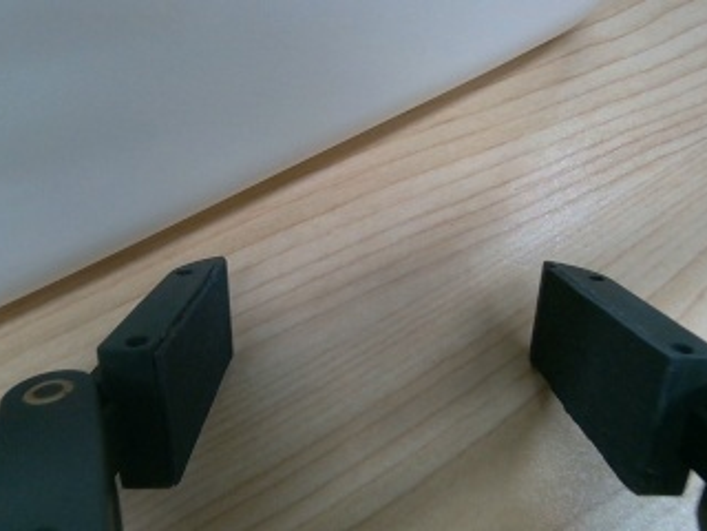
The spot at (74, 193) appears at a camera distance of 96 mm.
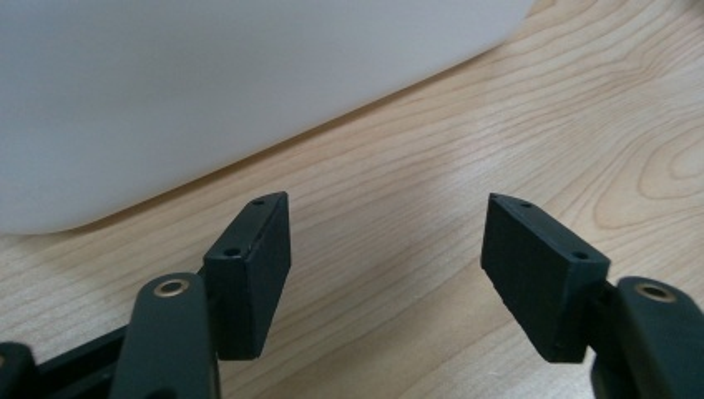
The spot at (425, 180) appears at a camera distance of 148 mm.
